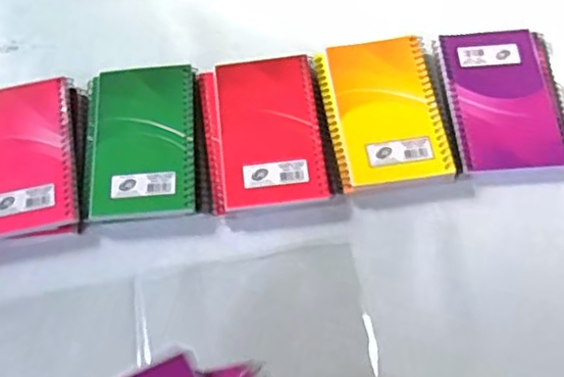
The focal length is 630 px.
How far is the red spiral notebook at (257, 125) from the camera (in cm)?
51.5
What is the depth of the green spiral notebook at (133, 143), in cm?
51.3
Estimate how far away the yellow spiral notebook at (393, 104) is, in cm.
52.1
